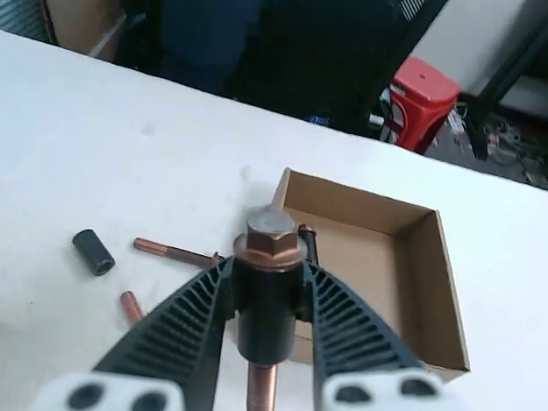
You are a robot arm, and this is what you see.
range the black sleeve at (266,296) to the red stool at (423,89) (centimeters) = 149.7
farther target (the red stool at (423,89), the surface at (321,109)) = red stool at (423,89)
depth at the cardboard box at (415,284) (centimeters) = 36.5
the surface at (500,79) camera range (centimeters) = 229.9
